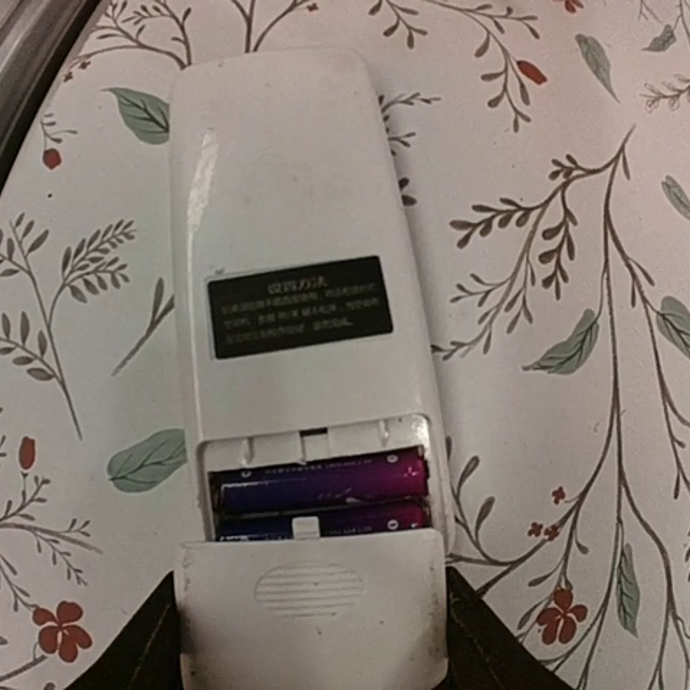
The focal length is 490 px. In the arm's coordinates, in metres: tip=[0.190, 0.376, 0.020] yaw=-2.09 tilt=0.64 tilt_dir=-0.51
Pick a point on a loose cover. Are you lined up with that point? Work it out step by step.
Loose cover: pixel (312, 597)
Spot straight below the gripper: (313, 592)
Gap right in the picture ~ 0.000 m
Gap up in the picture ~ 0.004 m
Picture right, in the arm's axes = (cos(yaw), sin(yaw)) = (cos(-2.09), sin(-2.09)) = (-0.496, -0.868)
Picture up, in the arm's axes = (-sin(yaw), cos(yaw)) = (0.868, -0.496)
Move = gap right * picture right + gap up * picture up = 0.000 * (-0.496, -0.868) + 0.004 * (0.868, -0.496) = (0.003, -0.002) m
Target = tip + move = (0.190, 0.376) + (0.003, -0.002) = (0.193, 0.374) m
Length of the move = sqrt(0.003**2 + (-0.002)**2) = 0.004 m
Lined up (within 0.02 m)? 0.004 < 0.02, so yes
